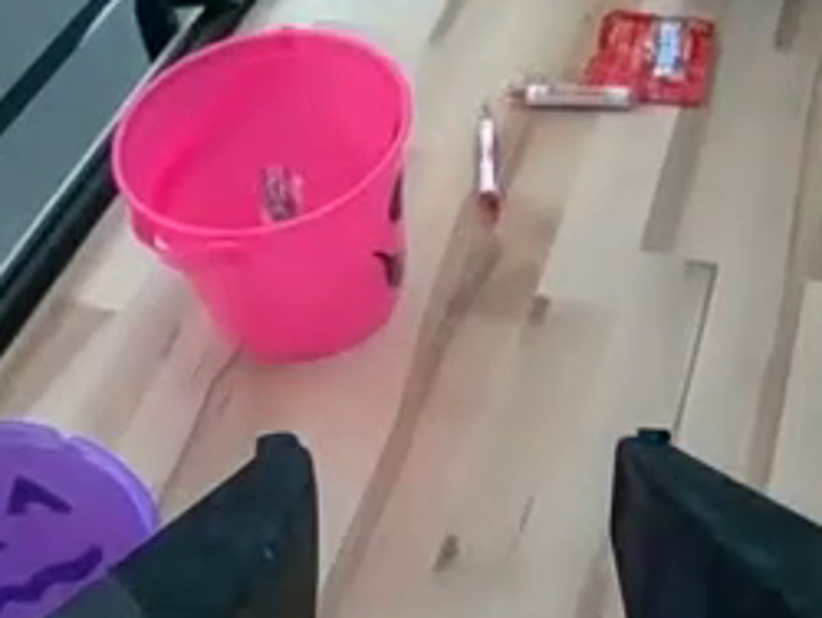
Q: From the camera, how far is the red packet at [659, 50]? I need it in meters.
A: Roughly 0.673 m from the viewpoint.
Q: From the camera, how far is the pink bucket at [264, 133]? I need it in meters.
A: Roughly 0.589 m from the viewpoint.
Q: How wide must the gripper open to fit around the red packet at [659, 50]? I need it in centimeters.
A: Close to 7.1 cm.
